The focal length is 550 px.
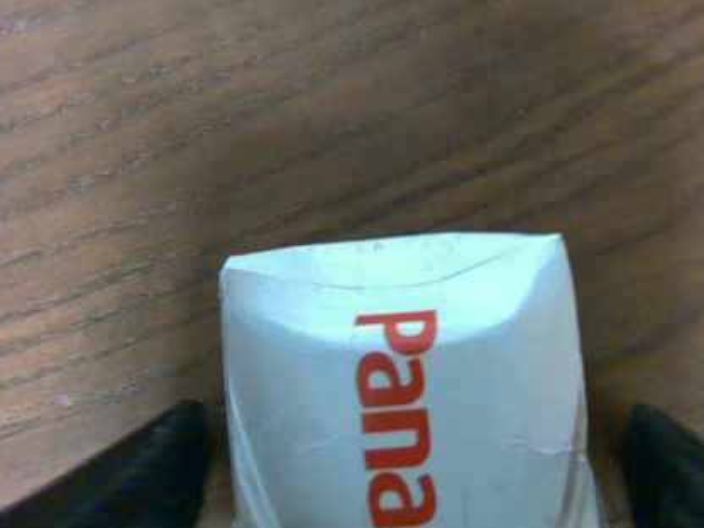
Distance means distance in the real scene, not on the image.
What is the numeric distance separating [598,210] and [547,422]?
4.6cm

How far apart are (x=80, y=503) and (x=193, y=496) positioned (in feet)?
0.103

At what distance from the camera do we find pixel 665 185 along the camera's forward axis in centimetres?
9.6

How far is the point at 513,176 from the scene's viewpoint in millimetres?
99

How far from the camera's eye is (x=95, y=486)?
2.72 inches

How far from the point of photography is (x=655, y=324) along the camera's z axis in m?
0.095

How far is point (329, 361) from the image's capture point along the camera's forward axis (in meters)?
0.071

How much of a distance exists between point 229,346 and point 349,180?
1.58 inches

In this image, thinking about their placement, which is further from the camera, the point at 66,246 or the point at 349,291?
the point at 66,246

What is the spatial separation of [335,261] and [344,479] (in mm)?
29

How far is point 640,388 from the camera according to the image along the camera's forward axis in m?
0.095

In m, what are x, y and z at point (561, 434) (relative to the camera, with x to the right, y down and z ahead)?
(0.027, 0.022, 0.068)

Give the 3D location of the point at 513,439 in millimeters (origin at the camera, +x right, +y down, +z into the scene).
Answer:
(20, 22, 68)

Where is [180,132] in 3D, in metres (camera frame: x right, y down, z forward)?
(-0.032, -0.025, 0.107)

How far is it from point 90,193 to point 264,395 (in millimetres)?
60

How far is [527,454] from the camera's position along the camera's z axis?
68mm

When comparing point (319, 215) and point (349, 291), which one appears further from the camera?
point (319, 215)

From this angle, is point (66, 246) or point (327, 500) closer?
point (327, 500)

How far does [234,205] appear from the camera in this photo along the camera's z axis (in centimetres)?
10.5

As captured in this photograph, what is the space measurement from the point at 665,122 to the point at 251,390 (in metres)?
0.086

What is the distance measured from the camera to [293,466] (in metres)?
0.072
